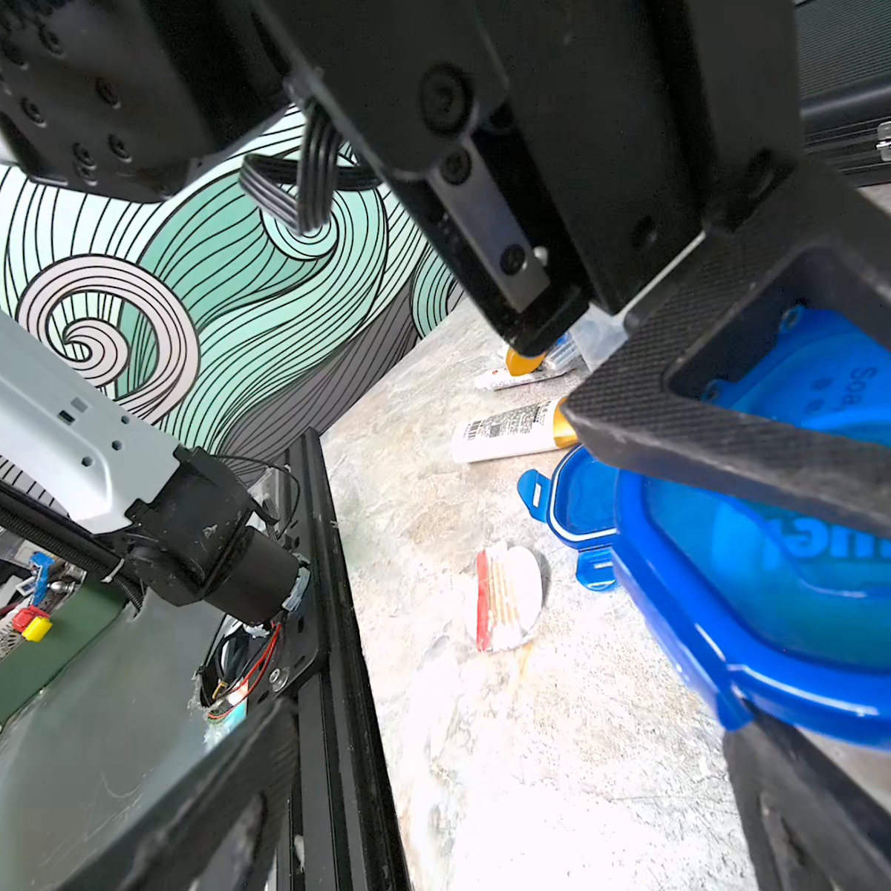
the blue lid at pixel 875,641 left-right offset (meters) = right by 0.059
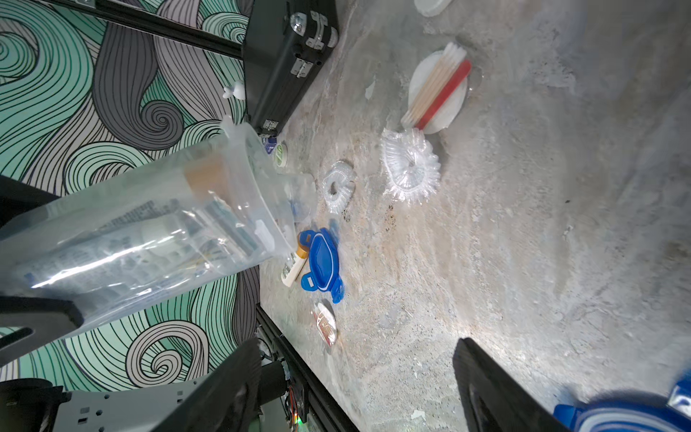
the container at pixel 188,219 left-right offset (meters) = left by 0.085
